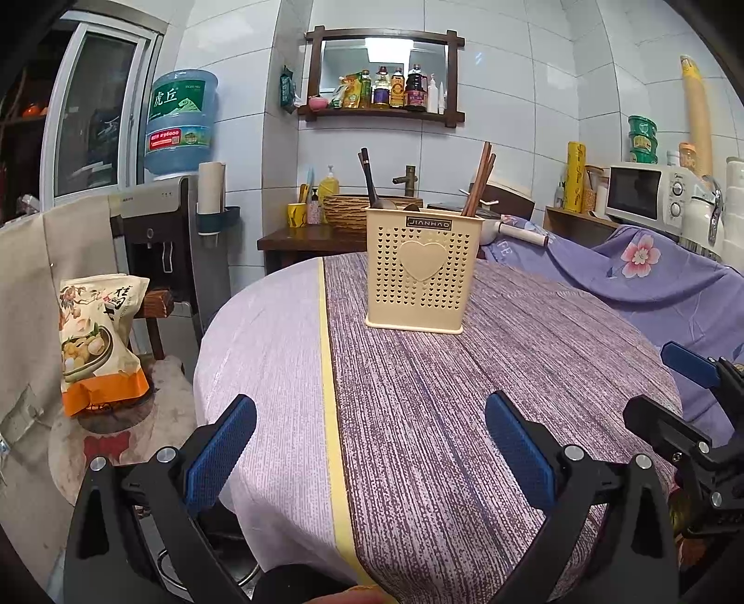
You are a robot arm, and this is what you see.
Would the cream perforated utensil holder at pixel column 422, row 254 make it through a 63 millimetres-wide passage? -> No
